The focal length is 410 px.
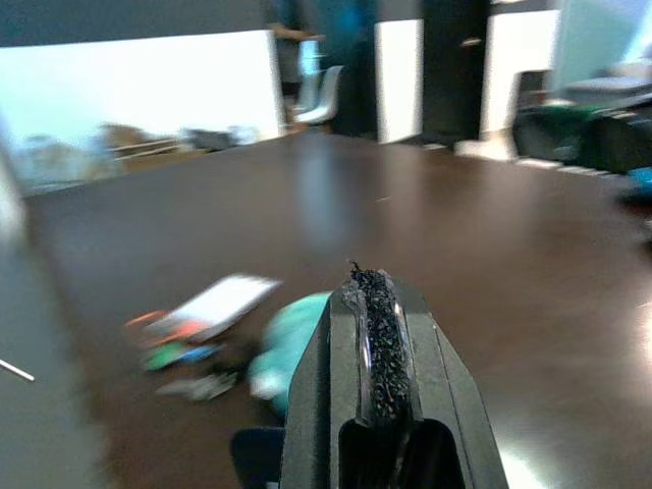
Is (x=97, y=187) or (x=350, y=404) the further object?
(x=97, y=187)

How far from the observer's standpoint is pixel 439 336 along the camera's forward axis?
0.270ft

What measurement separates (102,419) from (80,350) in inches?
3.65

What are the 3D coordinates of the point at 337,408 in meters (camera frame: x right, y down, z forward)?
(0.002, 0.027, 0.067)

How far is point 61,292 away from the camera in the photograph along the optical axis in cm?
46.7

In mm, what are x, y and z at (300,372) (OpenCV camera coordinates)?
(-5, 24, 76)

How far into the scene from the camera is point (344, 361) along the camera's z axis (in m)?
0.075

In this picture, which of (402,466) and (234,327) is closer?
(402,466)

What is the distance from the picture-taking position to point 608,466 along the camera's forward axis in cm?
24.9

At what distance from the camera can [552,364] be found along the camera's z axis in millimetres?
330

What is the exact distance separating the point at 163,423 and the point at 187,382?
0.037 metres

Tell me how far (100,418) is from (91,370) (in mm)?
57

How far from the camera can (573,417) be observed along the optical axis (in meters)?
0.282

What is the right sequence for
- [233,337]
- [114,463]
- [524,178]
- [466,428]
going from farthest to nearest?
[524,178], [233,337], [114,463], [466,428]

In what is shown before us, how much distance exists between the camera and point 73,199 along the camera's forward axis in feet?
2.722

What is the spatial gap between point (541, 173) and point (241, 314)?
0.713 m

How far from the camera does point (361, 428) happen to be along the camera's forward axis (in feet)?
0.216

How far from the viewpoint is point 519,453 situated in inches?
10.02

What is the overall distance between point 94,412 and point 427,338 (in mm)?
307

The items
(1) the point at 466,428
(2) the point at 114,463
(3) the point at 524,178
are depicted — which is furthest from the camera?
(3) the point at 524,178

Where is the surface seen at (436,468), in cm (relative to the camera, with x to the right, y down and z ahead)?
(1.8, 3.7, 6.7)

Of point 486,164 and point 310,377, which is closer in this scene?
point 310,377

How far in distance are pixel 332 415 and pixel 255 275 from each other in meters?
0.398
